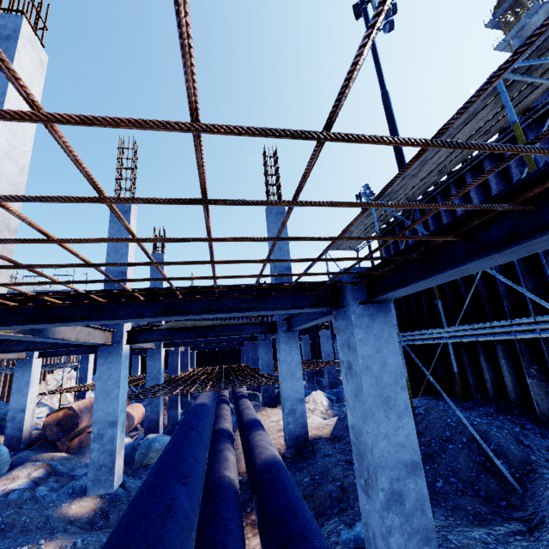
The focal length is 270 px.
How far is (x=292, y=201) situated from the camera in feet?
4.57

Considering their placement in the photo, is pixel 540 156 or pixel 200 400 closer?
pixel 540 156

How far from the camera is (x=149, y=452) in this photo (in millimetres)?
9633

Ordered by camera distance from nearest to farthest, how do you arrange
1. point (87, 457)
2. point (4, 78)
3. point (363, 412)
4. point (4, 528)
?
point (363, 412)
point (4, 78)
point (4, 528)
point (87, 457)

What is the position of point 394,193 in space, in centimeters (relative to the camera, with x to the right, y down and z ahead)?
(344, -233, 790)

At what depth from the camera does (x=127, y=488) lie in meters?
8.01

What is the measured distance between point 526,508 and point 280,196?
360 inches

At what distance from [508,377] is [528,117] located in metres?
5.42

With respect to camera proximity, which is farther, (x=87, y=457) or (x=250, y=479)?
(x=87, y=457)

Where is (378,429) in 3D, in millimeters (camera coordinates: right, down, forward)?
(1252, 1860, 3297)

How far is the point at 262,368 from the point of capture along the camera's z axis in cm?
1280

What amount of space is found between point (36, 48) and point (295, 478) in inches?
378

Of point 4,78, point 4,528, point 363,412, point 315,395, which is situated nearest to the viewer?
point 363,412

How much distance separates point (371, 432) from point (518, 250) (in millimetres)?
2566

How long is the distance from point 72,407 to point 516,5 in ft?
211

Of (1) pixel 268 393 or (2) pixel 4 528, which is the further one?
(1) pixel 268 393

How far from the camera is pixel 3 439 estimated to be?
1046 centimetres

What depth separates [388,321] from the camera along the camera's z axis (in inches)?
146

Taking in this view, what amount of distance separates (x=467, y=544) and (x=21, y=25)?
9.29m

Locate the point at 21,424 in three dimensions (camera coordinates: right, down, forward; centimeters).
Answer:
(-983, 582, 1068)

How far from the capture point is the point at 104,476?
670 cm

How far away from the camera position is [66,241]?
1590 millimetres

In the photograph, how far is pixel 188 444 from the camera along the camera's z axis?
3760mm
